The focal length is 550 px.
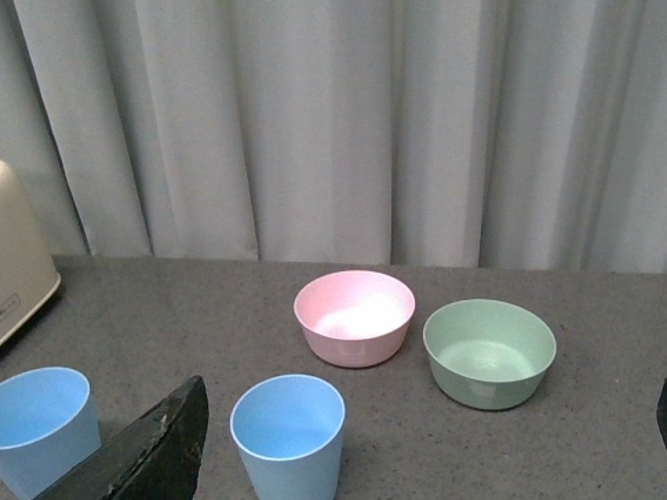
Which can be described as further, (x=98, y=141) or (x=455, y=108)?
(x=98, y=141)

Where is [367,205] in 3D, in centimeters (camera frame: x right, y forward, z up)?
(4.2, 67.0, 5.3)

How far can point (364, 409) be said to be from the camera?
481 mm

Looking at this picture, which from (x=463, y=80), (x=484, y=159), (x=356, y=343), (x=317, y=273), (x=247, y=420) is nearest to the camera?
(x=247, y=420)

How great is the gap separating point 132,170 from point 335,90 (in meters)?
0.285

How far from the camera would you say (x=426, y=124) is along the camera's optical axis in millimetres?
630

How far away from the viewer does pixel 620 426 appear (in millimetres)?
442

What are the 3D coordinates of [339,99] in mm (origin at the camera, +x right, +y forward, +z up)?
(7, 600, 162)

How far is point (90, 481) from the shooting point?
0.239 ft

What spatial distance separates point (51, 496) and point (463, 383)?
415 mm

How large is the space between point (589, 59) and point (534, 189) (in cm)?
16.0

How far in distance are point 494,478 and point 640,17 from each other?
50.5cm

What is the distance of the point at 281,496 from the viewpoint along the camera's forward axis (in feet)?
1.179

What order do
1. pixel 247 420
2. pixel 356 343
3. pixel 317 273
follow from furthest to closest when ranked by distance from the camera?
pixel 317 273 > pixel 356 343 > pixel 247 420

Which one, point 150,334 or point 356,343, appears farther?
point 150,334

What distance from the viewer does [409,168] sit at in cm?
66.4

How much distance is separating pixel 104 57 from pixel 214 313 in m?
0.308

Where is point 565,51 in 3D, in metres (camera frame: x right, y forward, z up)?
(0.247, 0.571, 0.212)

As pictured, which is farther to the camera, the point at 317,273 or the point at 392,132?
the point at 317,273

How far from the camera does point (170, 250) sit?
2.469 feet

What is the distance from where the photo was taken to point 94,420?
41.0cm

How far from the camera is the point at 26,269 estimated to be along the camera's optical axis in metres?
0.606

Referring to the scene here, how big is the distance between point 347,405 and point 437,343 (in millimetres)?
106
